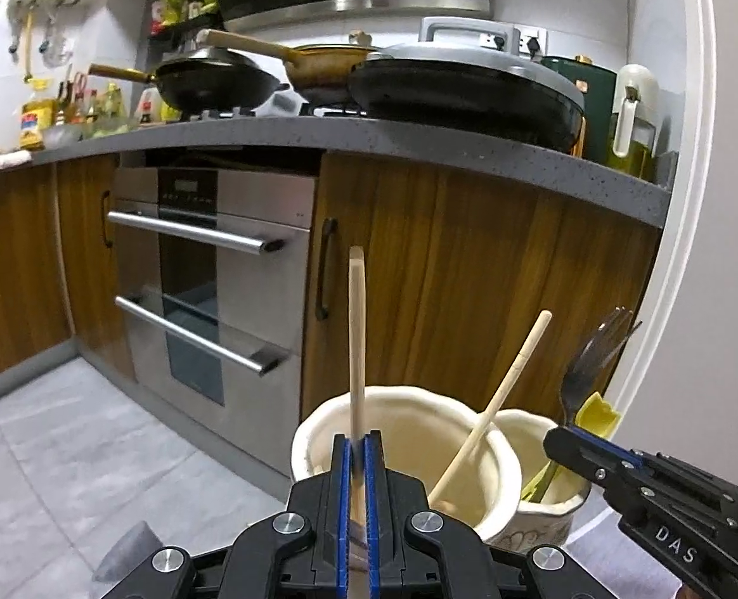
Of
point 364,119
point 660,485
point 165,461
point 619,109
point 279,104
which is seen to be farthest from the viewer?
point 279,104

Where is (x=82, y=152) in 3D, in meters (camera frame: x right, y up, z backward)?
(-0.730, 0.413, -0.762)

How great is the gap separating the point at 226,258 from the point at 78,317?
85.8 centimetres

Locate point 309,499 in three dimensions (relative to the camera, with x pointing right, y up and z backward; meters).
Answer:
(-0.014, -0.047, -0.083)

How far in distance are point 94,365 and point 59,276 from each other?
1.136ft

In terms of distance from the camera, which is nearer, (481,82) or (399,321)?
(481,82)

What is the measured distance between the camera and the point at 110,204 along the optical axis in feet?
2.580

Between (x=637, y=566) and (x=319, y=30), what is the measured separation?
1372mm

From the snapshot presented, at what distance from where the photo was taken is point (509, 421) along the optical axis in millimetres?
213

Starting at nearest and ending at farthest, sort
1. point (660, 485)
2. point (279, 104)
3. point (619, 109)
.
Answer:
1. point (660, 485)
2. point (619, 109)
3. point (279, 104)

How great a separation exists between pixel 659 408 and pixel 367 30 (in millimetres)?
1132

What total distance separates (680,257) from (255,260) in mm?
576

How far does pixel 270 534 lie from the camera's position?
66 mm

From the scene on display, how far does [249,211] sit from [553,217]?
44.2cm

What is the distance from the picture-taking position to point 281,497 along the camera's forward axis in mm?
800

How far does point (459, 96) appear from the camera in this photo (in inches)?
14.82

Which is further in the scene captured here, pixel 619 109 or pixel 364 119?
pixel 364 119

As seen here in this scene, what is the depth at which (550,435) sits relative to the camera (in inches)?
7.13

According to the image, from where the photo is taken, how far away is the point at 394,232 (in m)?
0.496

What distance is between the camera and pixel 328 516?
0.251 ft

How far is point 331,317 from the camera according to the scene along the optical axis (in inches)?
22.81

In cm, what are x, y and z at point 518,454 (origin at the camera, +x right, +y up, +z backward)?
(9.0, -9.0, -20.8)

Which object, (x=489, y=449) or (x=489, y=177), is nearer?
(x=489, y=449)
